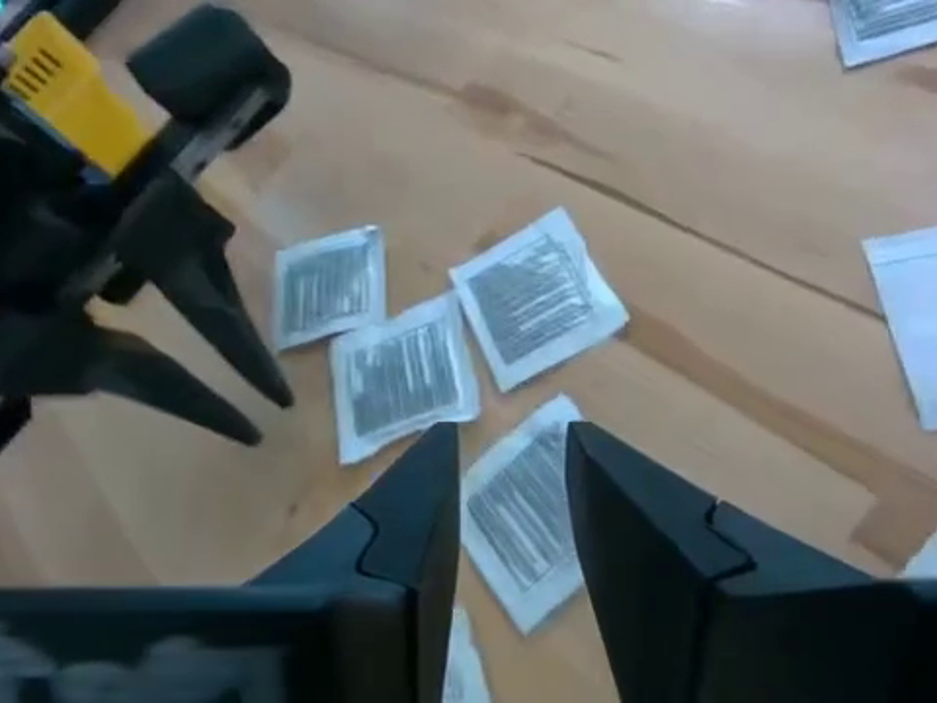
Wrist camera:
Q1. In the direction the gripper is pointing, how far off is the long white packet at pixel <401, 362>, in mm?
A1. 125 mm

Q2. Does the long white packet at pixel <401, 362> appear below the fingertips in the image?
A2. No

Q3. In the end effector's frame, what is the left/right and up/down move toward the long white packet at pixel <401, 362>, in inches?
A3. Left: 1.4 in, then down: 1.2 in

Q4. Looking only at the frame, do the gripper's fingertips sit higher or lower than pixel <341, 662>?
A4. Higher

